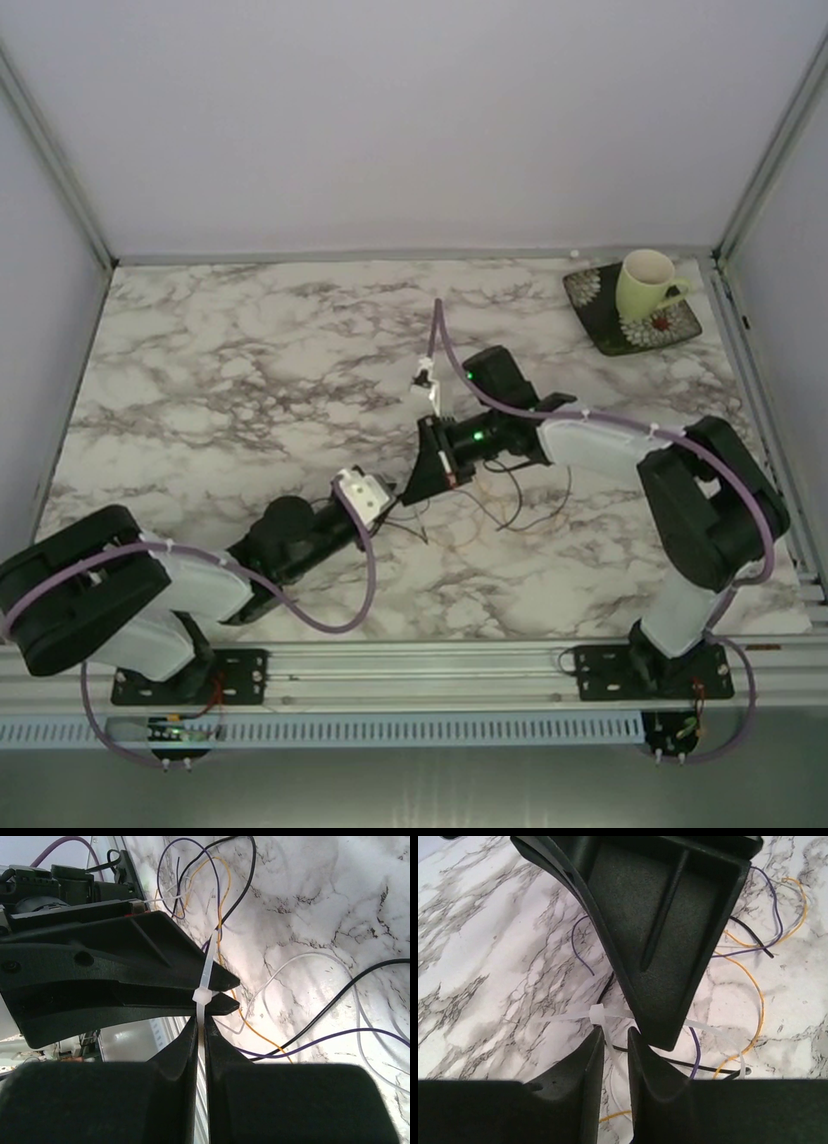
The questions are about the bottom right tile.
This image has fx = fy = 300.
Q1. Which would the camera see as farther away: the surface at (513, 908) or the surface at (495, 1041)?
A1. The more distant is the surface at (513, 908).

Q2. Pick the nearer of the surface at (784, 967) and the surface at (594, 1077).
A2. Looks like the surface at (594, 1077).

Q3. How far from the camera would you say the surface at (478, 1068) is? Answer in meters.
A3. Approximately 0.248 m.

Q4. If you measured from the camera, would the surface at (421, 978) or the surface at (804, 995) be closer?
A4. Pretty sure it's the surface at (804, 995).

